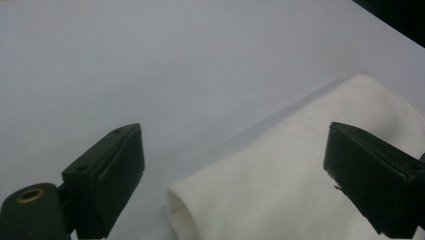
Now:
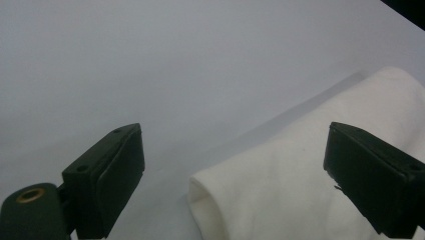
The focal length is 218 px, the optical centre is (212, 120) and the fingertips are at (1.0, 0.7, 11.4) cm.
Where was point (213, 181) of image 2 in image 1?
[188, 191]
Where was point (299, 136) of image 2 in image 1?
[274, 143]
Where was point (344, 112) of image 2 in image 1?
[317, 117]
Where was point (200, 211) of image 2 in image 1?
[178, 223]
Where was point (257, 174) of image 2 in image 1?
[233, 182]
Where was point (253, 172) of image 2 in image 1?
[229, 180]
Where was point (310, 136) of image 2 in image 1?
[285, 142]
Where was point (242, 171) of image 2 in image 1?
[218, 180]
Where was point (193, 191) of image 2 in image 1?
[171, 202]
